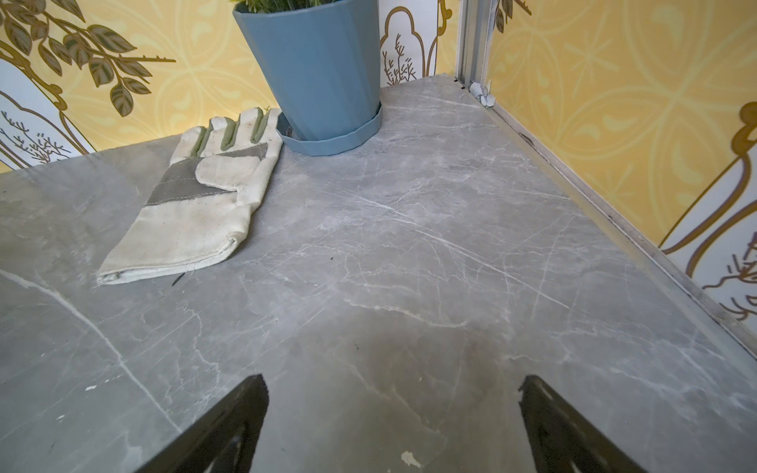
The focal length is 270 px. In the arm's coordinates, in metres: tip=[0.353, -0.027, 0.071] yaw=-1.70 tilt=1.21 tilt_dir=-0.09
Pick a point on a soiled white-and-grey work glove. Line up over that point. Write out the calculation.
Soiled white-and-grey work glove: at (190, 227)
Spot straight below the gripper: (401, 428)
Error right in the image ≈ -0.195 m
Error up in the image ≈ 0.149 m
Image right, in the arm's axes = (cos(yaw), sin(yaw)) = (cos(-1.70), sin(-1.70)) = (-0.129, -0.992)
Image up, in the arm's axes = (-sin(yaw), cos(yaw)) = (0.992, -0.129)
Move = error right × image right + error up × image up = -0.195 × (-0.129, -0.992) + 0.149 × (0.992, -0.129) = (0.173, 0.174) m
Goal = tip + move = (0.353, -0.027) + (0.173, 0.174) = (0.526, 0.147) m
Distance to move = √(0.173² + 0.174²) = 0.245 m
Lined up to begin with (within 0.02 m)? 0.245 ≥ 0.02, so no
